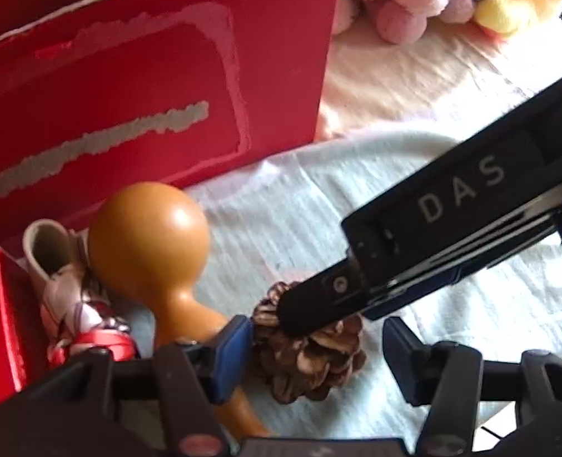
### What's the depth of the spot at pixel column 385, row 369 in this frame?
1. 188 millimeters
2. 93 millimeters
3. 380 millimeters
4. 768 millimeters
1.

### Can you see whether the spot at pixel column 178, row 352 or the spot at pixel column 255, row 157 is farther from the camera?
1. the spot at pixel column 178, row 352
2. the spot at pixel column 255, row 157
2.

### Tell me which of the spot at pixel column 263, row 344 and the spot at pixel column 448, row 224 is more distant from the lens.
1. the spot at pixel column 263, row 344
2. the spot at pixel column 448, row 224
1.

